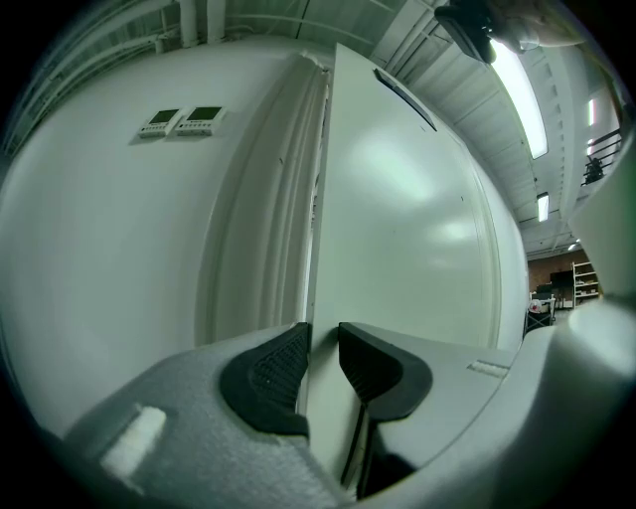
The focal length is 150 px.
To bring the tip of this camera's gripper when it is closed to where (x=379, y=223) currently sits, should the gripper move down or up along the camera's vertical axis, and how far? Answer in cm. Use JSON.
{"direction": "up", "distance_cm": 8.1}

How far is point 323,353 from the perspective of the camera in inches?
4.14

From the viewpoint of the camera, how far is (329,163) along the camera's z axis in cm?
12.6

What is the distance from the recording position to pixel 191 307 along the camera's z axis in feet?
0.49

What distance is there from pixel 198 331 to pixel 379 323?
0.705 ft

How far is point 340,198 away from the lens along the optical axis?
12.6 cm

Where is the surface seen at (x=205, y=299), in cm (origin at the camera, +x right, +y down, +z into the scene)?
(-14.4, 6.1, 15.8)

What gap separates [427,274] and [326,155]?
0.538ft

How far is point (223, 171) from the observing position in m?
0.19

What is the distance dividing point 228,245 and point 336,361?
0.591 ft

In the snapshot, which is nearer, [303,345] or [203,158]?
[303,345]

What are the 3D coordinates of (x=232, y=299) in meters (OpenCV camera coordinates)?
(-0.108, 0.060, 0.166)

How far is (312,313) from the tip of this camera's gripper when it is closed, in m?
0.01

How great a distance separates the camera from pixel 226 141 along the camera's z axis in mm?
199

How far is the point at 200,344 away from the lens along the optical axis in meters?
0.14

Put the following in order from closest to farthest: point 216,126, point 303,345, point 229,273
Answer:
point 303,345 < point 229,273 < point 216,126

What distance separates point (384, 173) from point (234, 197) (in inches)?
7.76

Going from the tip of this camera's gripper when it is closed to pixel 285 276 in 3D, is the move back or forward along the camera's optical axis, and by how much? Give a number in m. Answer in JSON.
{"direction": "forward", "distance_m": 0.076}

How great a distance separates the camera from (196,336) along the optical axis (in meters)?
0.15

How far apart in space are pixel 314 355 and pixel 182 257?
200mm

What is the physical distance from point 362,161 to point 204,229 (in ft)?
0.70

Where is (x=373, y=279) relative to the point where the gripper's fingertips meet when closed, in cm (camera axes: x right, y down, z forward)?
(4.0, -2.8, 1.7)

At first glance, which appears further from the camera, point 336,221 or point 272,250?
point 272,250

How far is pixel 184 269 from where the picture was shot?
156mm

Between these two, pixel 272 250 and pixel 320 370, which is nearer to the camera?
pixel 320 370

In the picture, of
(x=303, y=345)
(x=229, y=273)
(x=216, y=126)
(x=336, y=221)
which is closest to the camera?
(x=303, y=345)

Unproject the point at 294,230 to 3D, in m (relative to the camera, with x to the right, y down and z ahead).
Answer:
(-0.033, -0.029, 0.200)
